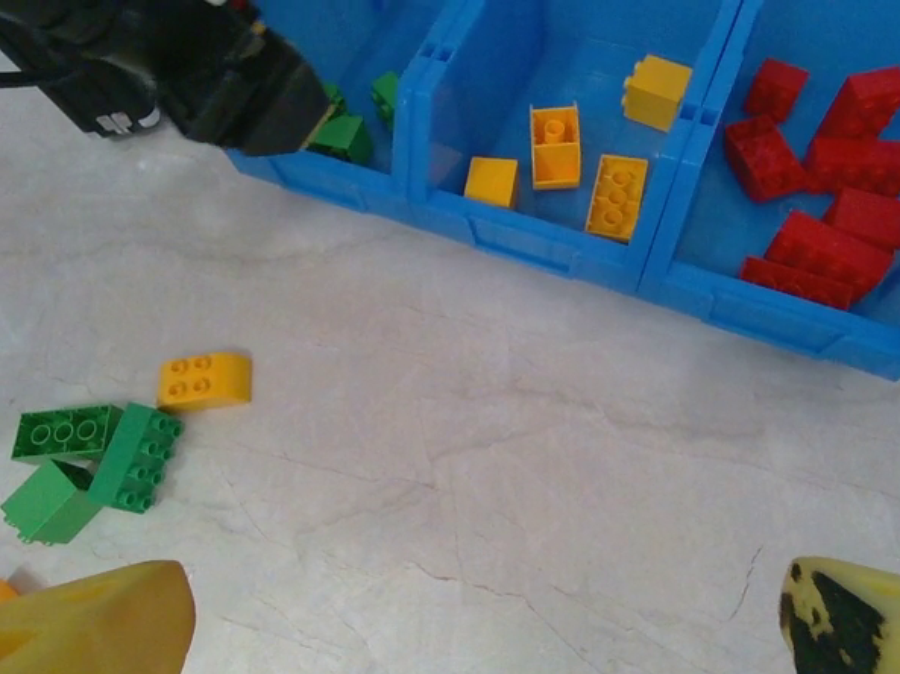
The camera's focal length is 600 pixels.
If the robot picked up the orange lego seen at [619, 188], would it need to carry it left or right to reach the green brick seen at [129, 474]? Format: JSON
Answer:
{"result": "left"}
If the robot picked up the yellow brick seen at [207, 380], would it need to carry it left or right to reach the orange lego seen at [619, 188]? Format: JSON
Answer:
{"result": "right"}
Vertical direction only, in the image: which way is the orange lego seen at [619, 188] from the green brick seen at [129, 474], up or down? Format: JSON
Answer:
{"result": "up"}
